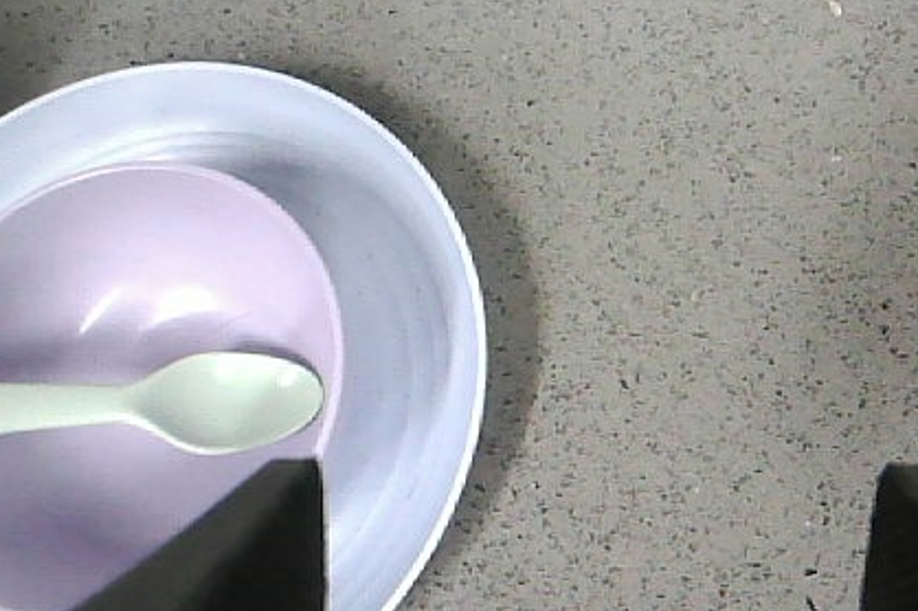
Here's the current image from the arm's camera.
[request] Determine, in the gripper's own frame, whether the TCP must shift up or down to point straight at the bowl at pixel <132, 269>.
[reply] down
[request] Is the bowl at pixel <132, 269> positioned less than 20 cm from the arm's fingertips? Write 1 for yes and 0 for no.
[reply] 0
